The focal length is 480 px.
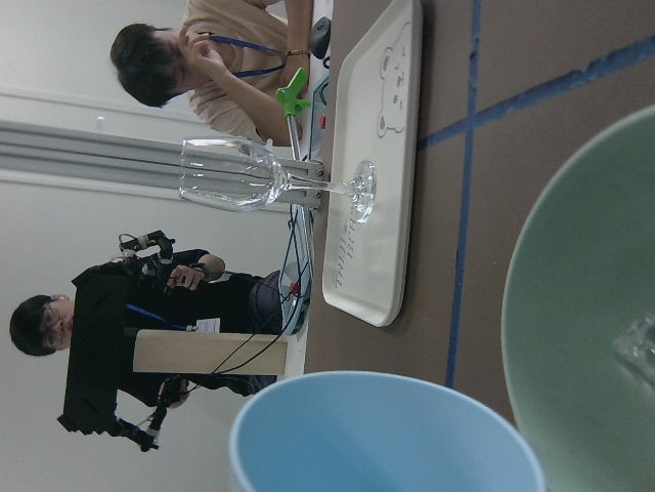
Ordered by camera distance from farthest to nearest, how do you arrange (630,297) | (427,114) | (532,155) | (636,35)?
(427,114) → (532,155) → (636,35) → (630,297)

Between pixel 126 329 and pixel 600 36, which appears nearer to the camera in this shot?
pixel 600 36

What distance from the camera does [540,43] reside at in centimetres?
27.6

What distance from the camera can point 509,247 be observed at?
29.0cm

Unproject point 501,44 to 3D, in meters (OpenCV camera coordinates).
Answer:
(0.114, -0.134, 0.312)

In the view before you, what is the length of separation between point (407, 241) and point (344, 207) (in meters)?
0.194

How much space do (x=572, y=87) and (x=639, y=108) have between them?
46mm

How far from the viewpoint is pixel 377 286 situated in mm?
476

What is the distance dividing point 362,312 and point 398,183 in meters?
0.136

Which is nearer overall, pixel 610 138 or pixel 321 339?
pixel 610 138

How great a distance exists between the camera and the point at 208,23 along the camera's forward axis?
56.66 inches

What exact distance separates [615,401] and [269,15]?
4.990 ft

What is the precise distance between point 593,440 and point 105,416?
1280 mm

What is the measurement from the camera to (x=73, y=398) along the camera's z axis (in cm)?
118.5

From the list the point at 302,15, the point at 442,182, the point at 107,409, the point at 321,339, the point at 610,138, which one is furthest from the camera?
the point at 302,15

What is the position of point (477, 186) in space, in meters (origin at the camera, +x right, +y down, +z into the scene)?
(0.103, -0.043, 0.327)

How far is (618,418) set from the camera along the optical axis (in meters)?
0.182

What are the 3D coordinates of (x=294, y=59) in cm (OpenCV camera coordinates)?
(-9.9, -55.1, 139.1)

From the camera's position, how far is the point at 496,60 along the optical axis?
317 millimetres

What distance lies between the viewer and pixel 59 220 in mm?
2366

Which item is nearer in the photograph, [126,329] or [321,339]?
[321,339]

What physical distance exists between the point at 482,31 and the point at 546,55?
3.07 inches

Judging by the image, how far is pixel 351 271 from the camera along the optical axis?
55.5cm
